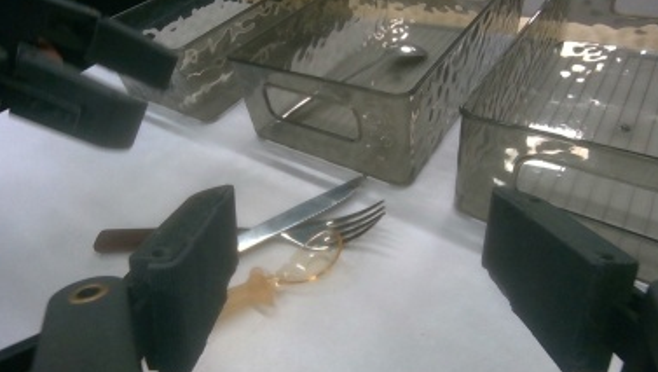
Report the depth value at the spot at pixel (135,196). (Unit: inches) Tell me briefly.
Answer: Looking through the camera, the spot at pixel (135,196) is about 12.0 inches away.
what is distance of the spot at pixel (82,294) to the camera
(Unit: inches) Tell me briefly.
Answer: The camera is separated from the spot at pixel (82,294) by 2.5 inches.
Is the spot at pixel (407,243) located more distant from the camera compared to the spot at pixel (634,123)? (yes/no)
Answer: No.
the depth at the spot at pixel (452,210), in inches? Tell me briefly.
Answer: The spot at pixel (452,210) appears at a camera distance of 9.8 inches.
